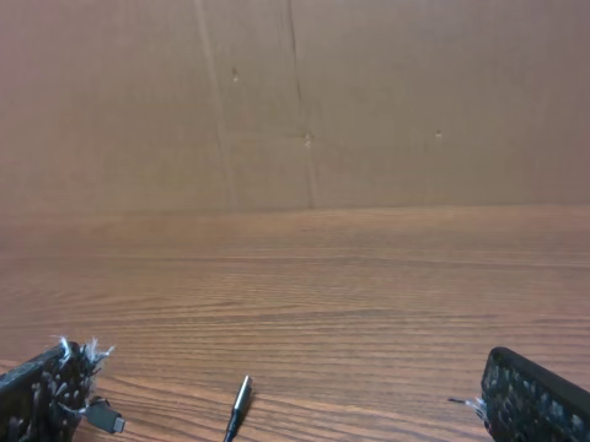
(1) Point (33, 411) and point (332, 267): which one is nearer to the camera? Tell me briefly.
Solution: Comparing how far point (33, 411) and point (332, 267) are from the camera, the nearer is point (33, 411).
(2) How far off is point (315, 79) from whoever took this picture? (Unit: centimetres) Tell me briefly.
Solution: The distance between the lens and point (315, 79) is 56.6 cm.
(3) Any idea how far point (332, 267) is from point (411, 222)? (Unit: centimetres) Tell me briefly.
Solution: Between point (332, 267) and point (411, 222), the distance is 14.7 cm.
